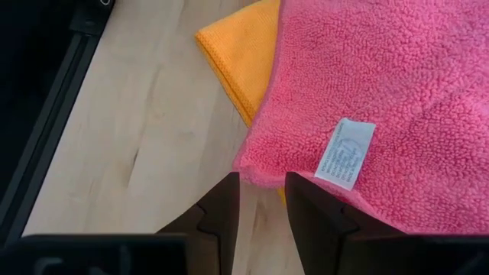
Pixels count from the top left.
lens-to-yellow towel at 234,41 distance: 8.1 in
side shift to align with the yellow towel at 234,41: Left by 0.7 in
the yellow towel at 234,41 vertical displacement from fingertip boresight, wrist camera: Up by 2.3 in
